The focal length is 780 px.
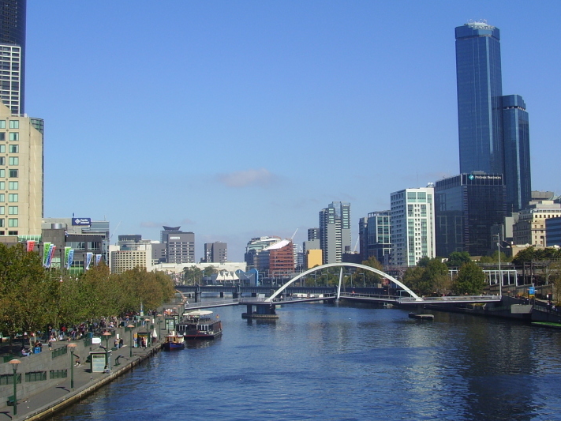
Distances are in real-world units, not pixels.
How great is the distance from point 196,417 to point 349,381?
20.1 metres

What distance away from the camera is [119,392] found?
214ft

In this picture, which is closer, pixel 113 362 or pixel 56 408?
pixel 56 408

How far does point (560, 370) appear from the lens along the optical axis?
74728mm

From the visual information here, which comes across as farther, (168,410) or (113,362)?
(113,362)

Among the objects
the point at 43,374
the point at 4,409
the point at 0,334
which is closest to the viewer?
the point at 4,409

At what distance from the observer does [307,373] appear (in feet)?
254

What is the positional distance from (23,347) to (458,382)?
38920 millimetres

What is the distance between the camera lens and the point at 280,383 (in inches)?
2784

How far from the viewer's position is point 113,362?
7589cm

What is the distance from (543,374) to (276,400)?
27152mm

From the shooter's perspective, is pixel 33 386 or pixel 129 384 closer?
pixel 33 386

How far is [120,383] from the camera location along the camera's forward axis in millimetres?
70782

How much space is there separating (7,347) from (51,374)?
37.6 ft

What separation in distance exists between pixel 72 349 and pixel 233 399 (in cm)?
1594

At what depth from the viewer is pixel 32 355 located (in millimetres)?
62783

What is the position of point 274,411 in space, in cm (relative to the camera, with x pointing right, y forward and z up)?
(-45, 5680, -1462)

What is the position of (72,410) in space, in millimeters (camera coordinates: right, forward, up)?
(-15006, 56757, -14395)

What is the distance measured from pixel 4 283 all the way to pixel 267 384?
28.5 metres

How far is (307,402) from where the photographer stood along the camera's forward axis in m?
60.5

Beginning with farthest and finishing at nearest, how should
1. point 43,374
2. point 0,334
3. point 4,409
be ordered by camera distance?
point 0,334 → point 43,374 → point 4,409

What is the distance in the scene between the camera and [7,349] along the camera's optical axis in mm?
70729

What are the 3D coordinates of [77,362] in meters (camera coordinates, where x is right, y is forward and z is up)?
(-18.83, 73.15, -14.16)
